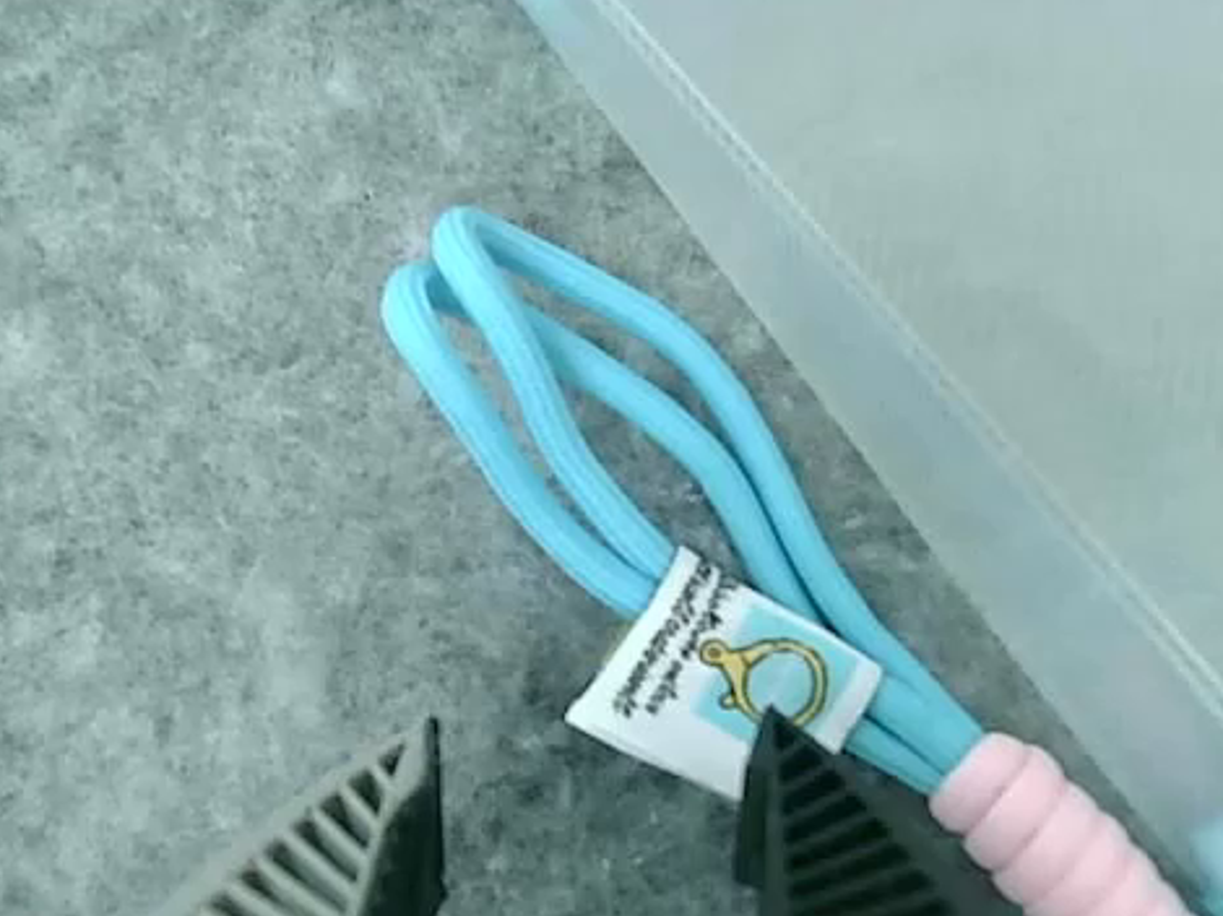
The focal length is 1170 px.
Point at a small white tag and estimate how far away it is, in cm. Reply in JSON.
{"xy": [711, 654], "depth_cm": 14.8}
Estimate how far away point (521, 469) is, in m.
0.15
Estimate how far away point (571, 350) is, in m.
0.16
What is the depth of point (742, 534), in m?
0.15
